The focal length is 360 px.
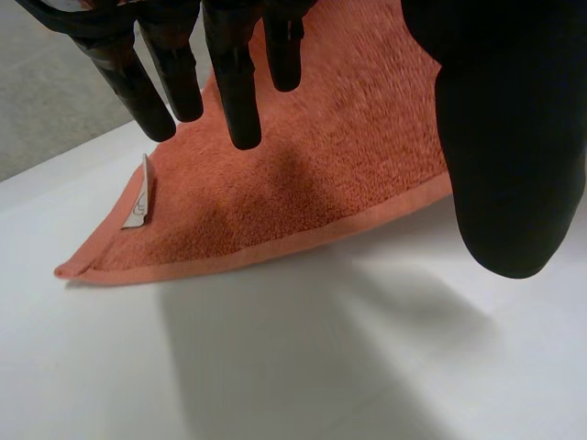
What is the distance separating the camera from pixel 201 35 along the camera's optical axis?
1.724ft

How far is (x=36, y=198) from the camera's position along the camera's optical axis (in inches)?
14.73

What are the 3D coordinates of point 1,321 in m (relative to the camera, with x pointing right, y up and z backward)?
(-0.168, -0.057, -0.205)

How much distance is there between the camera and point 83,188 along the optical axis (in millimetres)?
347

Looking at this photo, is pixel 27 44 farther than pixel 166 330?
Yes

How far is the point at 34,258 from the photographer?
0.833 feet

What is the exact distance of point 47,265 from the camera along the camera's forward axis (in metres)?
0.240

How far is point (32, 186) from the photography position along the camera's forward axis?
0.421 meters

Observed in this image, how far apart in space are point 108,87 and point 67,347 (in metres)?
0.457

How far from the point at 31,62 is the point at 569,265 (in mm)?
600

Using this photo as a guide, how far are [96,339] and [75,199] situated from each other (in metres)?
0.207

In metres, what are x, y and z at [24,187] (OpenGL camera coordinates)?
(-0.327, 0.043, -0.431)

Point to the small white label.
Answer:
[141, 198]

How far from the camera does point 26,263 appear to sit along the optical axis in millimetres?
253

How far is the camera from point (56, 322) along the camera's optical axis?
0.187 meters

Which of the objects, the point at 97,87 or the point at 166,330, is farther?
the point at 97,87

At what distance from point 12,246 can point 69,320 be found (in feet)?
0.504

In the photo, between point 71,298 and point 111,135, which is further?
point 111,135
